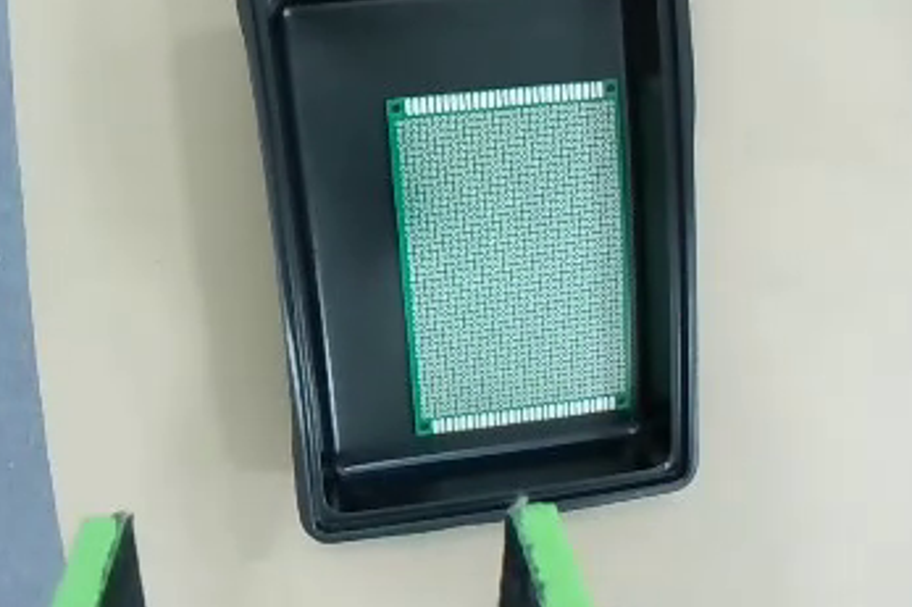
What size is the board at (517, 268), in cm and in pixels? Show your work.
Actual size ≈ 12.0 cm
Edge pixels: (502, 87), (531, 422)
Apparent size = √((531 − 502)² + (422 − 87)²) = 336 px
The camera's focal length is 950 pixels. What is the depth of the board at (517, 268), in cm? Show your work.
Distance from the camera = focal length × actual size ÷ apparent size = 950 × 12.0 ÷ 336 = 33.9 cm
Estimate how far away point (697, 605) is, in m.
0.361
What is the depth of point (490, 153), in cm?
31.0
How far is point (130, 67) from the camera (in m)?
0.303
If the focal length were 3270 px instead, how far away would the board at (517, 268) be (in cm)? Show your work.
Distance from the camera = focal length × actual size ÷ apparent size = 3270 × 12.0 ÷ 336 = 116.8 cm
